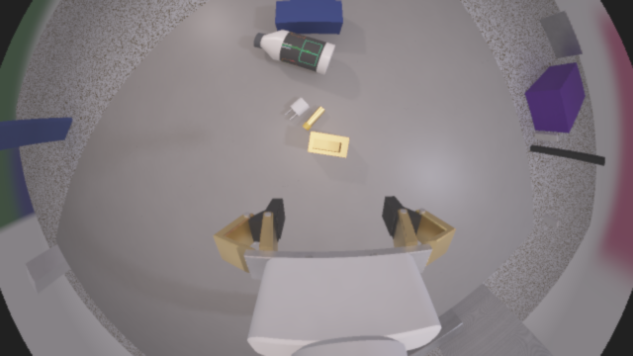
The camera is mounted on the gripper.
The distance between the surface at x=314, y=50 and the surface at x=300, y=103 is 98 millimetres.
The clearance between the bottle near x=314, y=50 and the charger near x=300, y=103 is 54 millimetres.
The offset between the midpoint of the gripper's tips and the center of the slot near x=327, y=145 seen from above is 42 millimetres.
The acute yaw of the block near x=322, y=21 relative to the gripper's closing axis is 0°.
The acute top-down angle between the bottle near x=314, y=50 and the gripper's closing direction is 21°.
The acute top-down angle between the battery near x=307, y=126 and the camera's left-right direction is 49°.
